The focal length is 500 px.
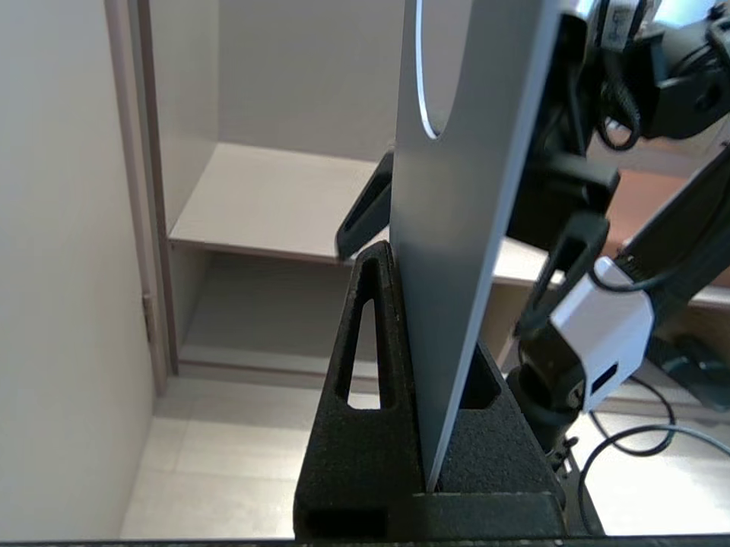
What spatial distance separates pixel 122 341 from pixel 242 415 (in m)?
0.375

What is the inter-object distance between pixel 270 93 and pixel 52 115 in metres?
0.795

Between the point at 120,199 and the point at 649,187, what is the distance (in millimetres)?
1280

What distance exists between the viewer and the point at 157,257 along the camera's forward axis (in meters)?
0.939

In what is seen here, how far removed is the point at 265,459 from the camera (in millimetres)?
1048

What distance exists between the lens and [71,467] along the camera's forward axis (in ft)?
2.134

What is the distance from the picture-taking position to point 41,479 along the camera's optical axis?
56.8cm

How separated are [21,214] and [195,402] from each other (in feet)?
2.380

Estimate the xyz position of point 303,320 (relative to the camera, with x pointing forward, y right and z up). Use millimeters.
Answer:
(1311, -166, -126)

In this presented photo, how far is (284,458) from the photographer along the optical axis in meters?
1.059

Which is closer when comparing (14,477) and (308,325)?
(14,477)

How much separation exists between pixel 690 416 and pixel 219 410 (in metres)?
1.184

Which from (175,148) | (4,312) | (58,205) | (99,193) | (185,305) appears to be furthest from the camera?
(185,305)

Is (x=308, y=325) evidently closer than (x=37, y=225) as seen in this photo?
No

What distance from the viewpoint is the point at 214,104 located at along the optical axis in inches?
48.31

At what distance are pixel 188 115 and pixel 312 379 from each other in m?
0.649

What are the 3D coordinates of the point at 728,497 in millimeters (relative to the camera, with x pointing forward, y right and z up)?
(1179, 854, -529)

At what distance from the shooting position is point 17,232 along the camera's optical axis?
0.484 metres

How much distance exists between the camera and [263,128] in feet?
4.342

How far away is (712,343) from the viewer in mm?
1434

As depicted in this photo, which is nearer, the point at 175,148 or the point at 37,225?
the point at 37,225

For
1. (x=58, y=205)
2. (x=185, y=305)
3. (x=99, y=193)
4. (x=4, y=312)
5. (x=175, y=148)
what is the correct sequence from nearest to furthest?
(x=4, y=312)
(x=58, y=205)
(x=99, y=193)
(x=175, y=148)
(x=185, y=305)

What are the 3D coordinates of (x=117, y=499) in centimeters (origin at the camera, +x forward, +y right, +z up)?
(85.7, -44.1, -40.2)
